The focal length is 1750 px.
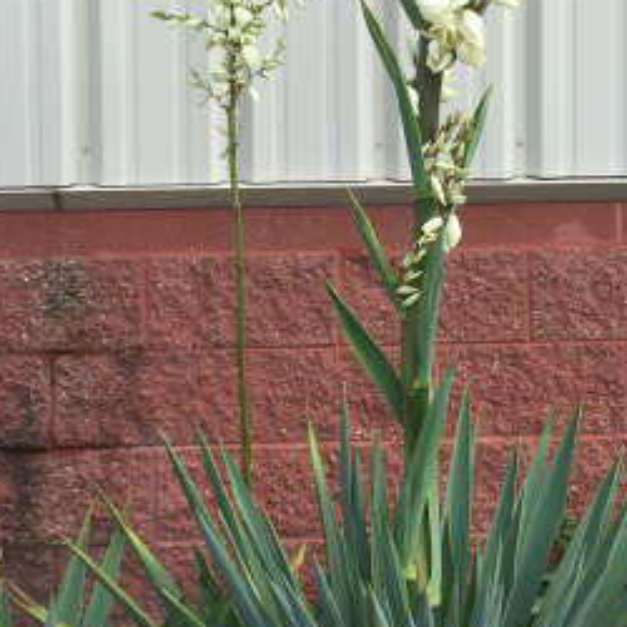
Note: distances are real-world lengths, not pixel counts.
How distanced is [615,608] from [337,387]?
133 cm

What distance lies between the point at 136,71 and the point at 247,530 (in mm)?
1445

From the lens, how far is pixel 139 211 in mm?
4153

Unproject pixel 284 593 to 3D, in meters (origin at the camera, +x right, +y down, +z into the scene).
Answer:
(-0.05, 0.45, 2.87)

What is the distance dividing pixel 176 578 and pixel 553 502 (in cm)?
141

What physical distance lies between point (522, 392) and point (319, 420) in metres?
0.49

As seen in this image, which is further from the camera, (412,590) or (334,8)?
(334,8)

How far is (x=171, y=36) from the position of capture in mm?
4116

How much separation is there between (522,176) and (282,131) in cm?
59

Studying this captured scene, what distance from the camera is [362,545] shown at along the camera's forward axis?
303 centimetres

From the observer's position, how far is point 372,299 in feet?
13.7

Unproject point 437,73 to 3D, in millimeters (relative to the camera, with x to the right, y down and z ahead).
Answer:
(191, -368, 2668)

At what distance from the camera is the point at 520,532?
3.10 metres

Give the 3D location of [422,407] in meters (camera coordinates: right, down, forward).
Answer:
(0.18, 0.15, 2.83)

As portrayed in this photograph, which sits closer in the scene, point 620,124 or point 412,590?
point 412,590

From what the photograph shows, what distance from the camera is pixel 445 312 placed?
420 centimetres

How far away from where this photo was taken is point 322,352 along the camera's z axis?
4.18 meters

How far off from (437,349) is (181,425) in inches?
25.1

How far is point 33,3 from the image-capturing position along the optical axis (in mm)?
4119

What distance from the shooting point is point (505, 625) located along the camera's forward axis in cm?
292

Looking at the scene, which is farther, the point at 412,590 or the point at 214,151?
the point at 214,151
